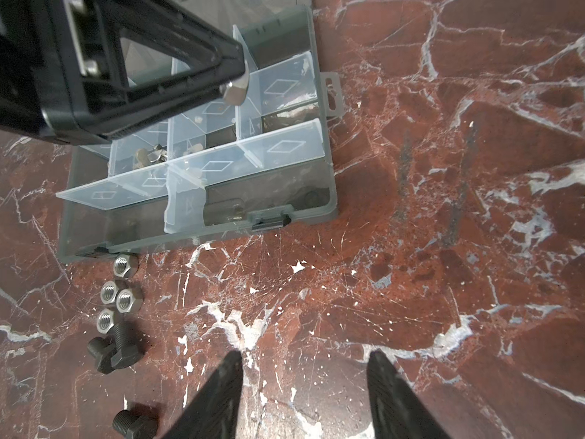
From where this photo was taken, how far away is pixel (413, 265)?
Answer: roughly 20.3 cm
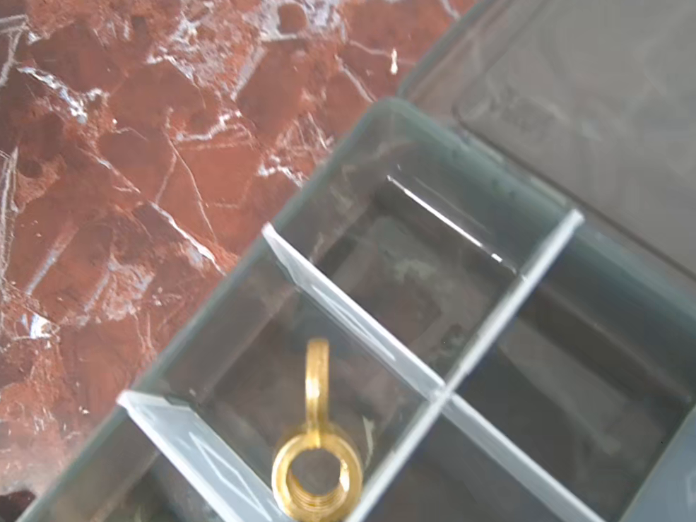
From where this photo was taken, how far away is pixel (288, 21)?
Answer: roughly 24.8 cm
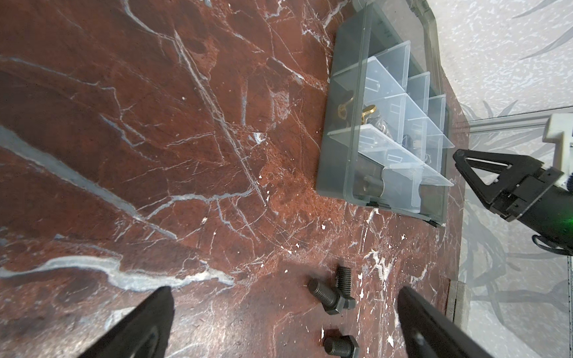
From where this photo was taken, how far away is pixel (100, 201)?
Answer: roughly 13.0 cm
